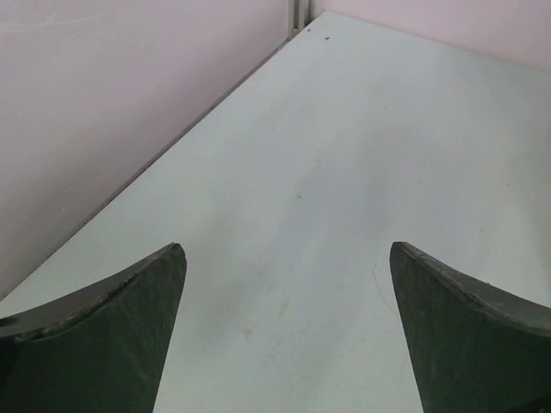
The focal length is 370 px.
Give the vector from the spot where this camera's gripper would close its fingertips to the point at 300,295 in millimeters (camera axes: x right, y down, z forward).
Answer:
(15, 49, 130)

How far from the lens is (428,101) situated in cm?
42.2

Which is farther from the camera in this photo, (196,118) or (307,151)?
(196,118)

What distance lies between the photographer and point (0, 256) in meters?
0.310

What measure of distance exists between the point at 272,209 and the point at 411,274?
0.699 ft

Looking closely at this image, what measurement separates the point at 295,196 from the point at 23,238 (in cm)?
23.5

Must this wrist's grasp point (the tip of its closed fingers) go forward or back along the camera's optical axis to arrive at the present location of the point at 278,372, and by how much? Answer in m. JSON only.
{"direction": "forward", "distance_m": 0.097}

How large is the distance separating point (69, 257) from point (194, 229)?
10.1cm

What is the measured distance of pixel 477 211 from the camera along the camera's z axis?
324 mm

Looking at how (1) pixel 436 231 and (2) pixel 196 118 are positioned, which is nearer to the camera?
(1) pixel 436 231

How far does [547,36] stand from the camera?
0.432 meters

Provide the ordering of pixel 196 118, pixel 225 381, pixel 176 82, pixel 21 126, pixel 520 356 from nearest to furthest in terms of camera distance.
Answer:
pixel 520 356 < pixel 225 381 < pixel 21 126 < pixel 176 82 < pixel 196 118

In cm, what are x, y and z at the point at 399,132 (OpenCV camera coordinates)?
(13.3, -7.9, 38.9)

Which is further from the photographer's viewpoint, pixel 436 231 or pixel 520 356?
pixel 436 231

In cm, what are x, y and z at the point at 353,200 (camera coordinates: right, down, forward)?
(7.1, -0.5, 33.4)

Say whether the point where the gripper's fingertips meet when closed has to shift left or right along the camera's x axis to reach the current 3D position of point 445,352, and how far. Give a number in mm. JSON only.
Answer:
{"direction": "right", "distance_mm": 41}

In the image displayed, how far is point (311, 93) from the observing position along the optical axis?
0.434m

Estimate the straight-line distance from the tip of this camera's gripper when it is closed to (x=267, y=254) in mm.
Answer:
154

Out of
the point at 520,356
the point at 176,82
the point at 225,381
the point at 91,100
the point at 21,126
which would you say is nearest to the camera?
the point at 520,356

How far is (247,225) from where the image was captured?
0.320 m

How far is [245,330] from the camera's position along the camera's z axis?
264 millimetres

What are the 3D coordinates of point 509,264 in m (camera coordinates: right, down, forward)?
(0.190, 0.047, 0.291)

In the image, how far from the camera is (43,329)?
7.0cm

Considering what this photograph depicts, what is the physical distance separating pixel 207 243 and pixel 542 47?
46.9 centimetres

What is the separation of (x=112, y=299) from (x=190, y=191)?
0.258m

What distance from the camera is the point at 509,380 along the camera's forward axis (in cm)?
6.7

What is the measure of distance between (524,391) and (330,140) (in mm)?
336
